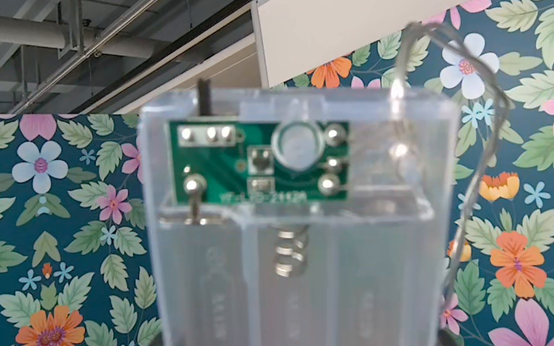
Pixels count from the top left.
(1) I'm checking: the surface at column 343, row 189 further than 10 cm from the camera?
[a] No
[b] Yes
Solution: a
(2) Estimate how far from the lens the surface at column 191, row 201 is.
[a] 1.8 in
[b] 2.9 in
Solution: b
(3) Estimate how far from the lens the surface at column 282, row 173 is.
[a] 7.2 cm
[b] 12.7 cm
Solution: a
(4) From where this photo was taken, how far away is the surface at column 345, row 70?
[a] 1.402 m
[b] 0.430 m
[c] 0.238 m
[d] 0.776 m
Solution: d
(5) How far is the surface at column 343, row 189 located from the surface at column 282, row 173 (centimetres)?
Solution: 1.0 cm
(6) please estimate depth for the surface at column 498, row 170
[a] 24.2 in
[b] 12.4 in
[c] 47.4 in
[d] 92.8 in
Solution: a
